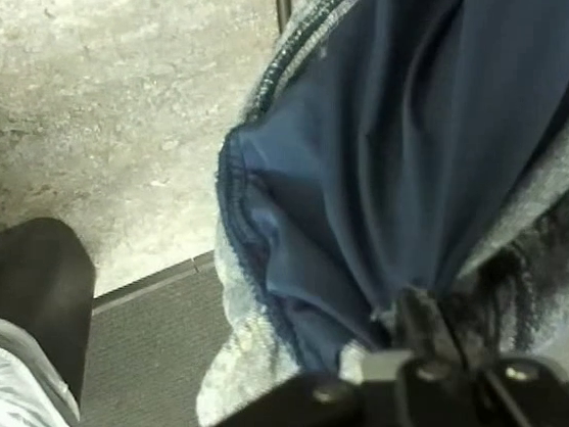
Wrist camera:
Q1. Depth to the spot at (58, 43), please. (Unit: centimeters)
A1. About 136.2 cm.

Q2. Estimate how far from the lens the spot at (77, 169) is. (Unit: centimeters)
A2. Around 146.7 cm.

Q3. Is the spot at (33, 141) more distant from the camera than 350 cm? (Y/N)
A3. N

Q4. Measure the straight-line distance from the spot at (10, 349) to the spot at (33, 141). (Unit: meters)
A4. About 0.516 m, straight-line.

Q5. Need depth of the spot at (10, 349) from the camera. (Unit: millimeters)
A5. The spot at (10, 349) sits about 1047 mm away.

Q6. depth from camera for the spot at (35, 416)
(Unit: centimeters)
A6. Maybe 110.6 cm.

